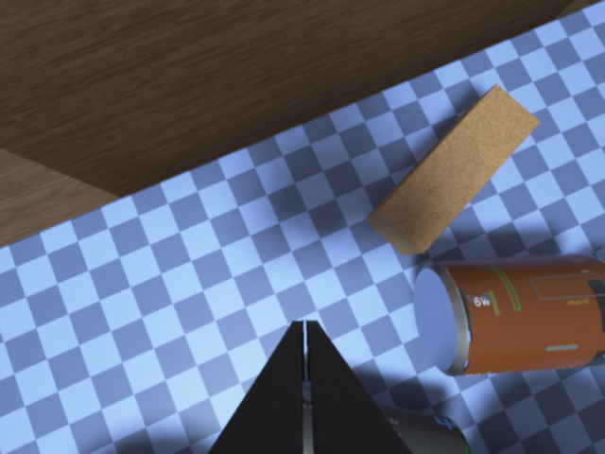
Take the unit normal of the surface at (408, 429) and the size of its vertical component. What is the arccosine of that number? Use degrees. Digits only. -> 54
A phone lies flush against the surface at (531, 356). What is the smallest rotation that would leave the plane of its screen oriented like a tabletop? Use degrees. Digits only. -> 34
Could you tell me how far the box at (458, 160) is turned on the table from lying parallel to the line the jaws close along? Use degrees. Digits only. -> 45
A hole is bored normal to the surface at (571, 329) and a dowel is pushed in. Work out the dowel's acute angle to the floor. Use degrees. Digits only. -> 80
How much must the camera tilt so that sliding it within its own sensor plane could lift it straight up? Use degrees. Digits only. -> 83
